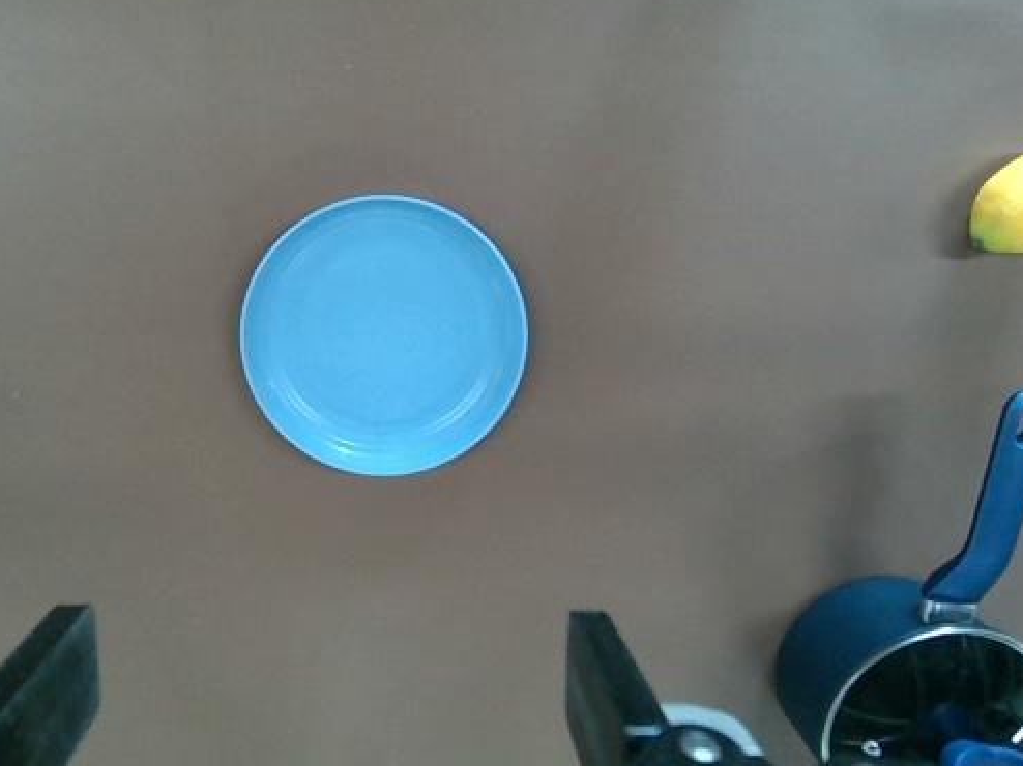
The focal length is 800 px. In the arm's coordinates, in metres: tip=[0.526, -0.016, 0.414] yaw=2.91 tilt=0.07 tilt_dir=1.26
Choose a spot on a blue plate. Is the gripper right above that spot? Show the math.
Blue plate: pixel (384, 336)
Where the gripper would land: (374, 314)
Error right in the image: about 0.007 m
Error up in the image: about -0.017 m
Image right, in the arm's axes = (cos(yaw), sin(yaw)) = (cos(2.91), sin(2.91)) = (-0.973, 0.230)
Image up, in the arm's axes = (-sin(yaw), cos(yaw)) = (-0.230, -0.973)
Move = error right * image right + error up * image up = 0.007 * (-0.973, 0.230) + (-0.017) * (-0.230, -0.973) = (-0.003, 0.018) m
Target = tip + move = (0.526, -0.016) + (-0.003, 0.018) = (0.523, 0.002) m
Length of the move = sqrt((-0.003)^2 + 0.018^2) = 0.018 m
Lined up (within 0.02 m)? 0.018 < 0.02, so yes
